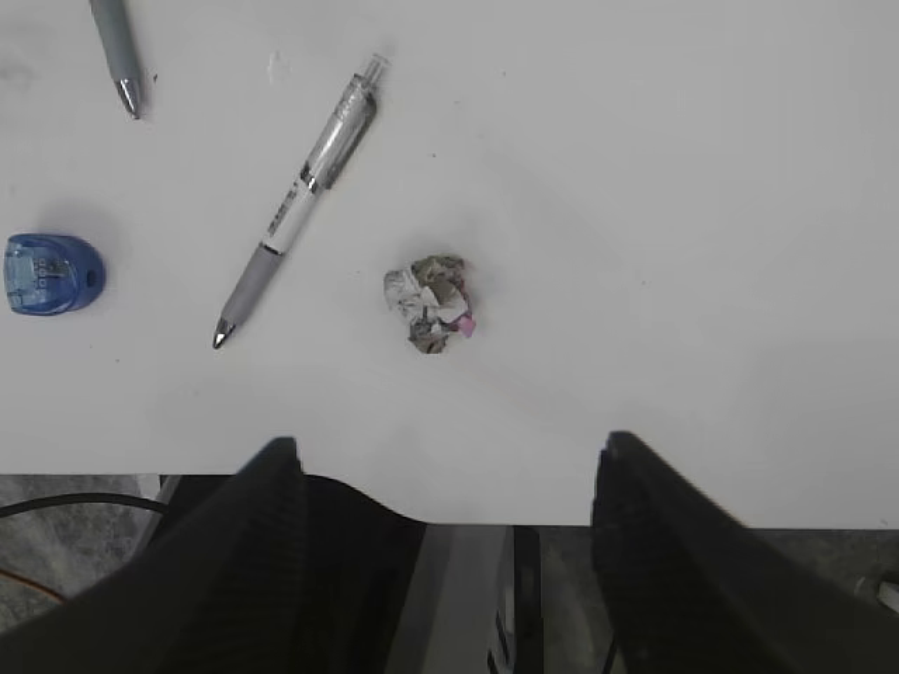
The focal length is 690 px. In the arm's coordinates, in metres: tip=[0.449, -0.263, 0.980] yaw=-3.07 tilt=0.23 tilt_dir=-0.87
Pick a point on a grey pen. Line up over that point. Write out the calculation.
Grey pen: at (351, 118)
Going straight down, the gripper lands at: (497, 266)
Error right in the picture: about -0.063 m
Error up in the picture: about 0.064 m
Picture right, in the arm's axes = (cos(yaw), sin(yaw)) = (cos(-3.07), sin(-3.07)) = (-0.997, -0.072)
Picture up, in the arm's axes = (-sin(yaw), cos(yaw)) = (0.072, -0.997)
Move = error right * picture right + error up * picture up = -0.063 * (-0.997, -0.072) + 0.064 * (0.072, -0.997) = (0.067, -0.059) m
New position = tip + move = (0.449, -0.263) + (0.067, -0.059) = (0.516, -0.322) m
Distance to move = sqrt(0.067^2 + (-0.059)^2) = 0.089 m
Lined up before moving (within 0.02 m)? 0.089 >= 0.02, so no
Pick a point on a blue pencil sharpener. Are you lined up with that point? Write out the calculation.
Blue pencil sharpener: at (54, 274)
Going straight down, the gripper lands at: (497, 266)
Error right in the picture: about -0.198 m
Error up in the picture: about -0.004 m
Picture right, in the arm's axes = (cos(yaw), sin(yaw)) = (cos(-3.07), sin(-3.07)) = (-0.997, -0.072)
Picture up, in the arm's axes = (-sin(yaw), cos(yaw)) = (0.072, -0.997)
Move = error right * picture right + error up * picture up = -0.198 * (-0.997, -0.072) + (-0.004) * (0.072, -0.997) = (0.197, 0.018) m
New position = tip + move = (0.449, -0.263) + (0.197, 0.018) = (0.646, -0.245) m
Distance to move = sqrt(0.197^2 + 0.018^2) = 0.198 m
Lined up (within 0.02 m)? 0.198 >= 0.02, so no
